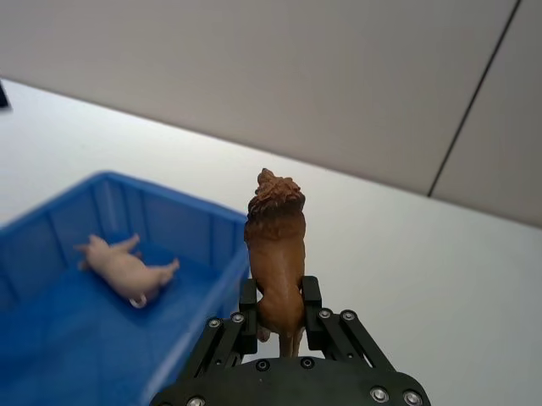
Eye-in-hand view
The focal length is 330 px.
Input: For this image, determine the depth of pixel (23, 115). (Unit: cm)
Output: Estimated at 55.2 cm.
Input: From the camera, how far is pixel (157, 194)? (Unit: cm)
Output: Estimated at 30.9 cm.
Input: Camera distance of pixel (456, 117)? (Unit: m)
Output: 0.433 m or so.
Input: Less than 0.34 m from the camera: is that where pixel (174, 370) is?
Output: yes
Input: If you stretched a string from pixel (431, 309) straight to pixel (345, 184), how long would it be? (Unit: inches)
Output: Best guess: 8.7 in.
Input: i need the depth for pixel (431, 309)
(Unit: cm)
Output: That's 32.8 cm.
